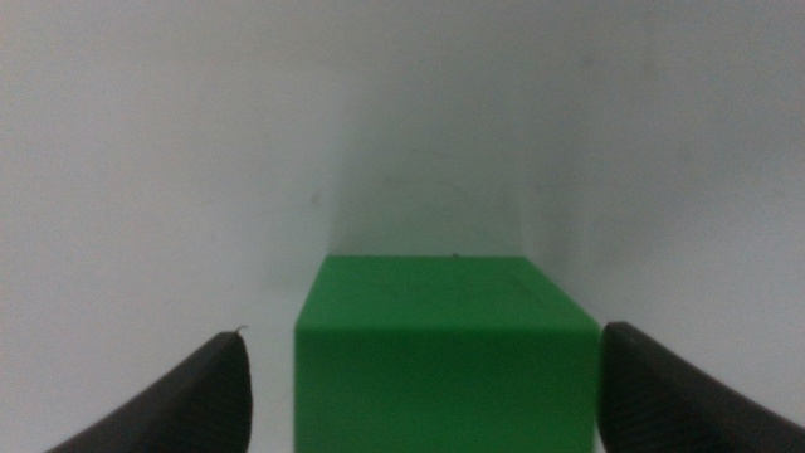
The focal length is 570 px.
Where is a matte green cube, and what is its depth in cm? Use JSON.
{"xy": [443, 352], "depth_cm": 9.6}
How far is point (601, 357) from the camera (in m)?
0.11
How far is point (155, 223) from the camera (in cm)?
14.0
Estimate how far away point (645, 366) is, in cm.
9.7
